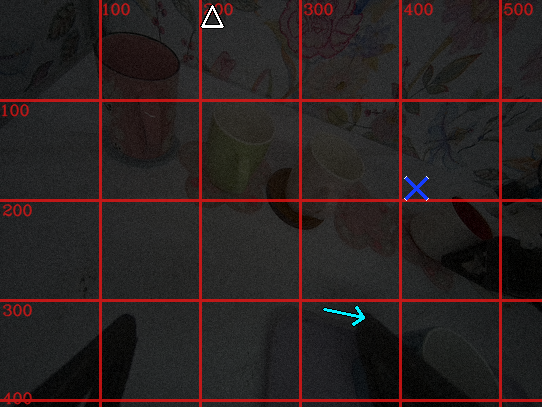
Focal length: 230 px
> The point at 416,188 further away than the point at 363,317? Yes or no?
yes
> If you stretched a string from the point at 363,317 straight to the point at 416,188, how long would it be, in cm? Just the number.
57.0
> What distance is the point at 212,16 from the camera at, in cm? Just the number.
45.6
